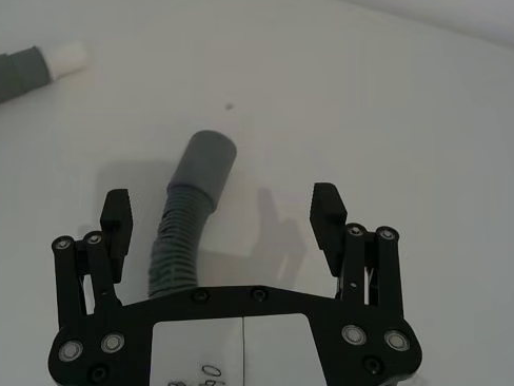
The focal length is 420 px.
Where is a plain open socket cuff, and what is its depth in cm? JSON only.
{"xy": [202, 161], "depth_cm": 21.4}
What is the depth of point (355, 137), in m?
0.256
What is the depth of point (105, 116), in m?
0.251
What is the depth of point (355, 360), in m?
0.099
